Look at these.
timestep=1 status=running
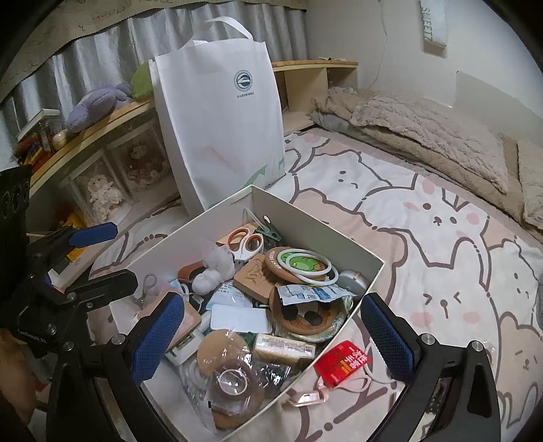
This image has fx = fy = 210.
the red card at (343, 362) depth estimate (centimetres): 23.6
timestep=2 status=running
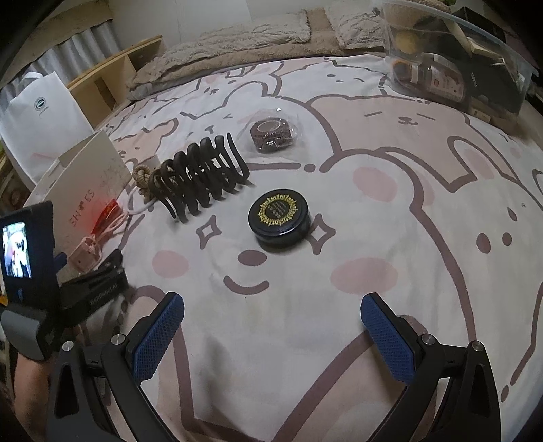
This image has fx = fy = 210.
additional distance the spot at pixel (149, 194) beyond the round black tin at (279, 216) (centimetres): 7.5
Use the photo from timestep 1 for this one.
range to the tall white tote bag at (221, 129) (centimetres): 34.5
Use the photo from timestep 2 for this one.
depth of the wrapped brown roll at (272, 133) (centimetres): 21.7
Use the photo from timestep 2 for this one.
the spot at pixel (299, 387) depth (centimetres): 10.4
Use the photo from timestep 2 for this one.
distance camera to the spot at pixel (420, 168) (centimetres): 17.7
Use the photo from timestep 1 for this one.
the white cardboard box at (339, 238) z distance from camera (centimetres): 28.6
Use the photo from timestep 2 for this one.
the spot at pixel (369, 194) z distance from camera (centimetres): 17.2
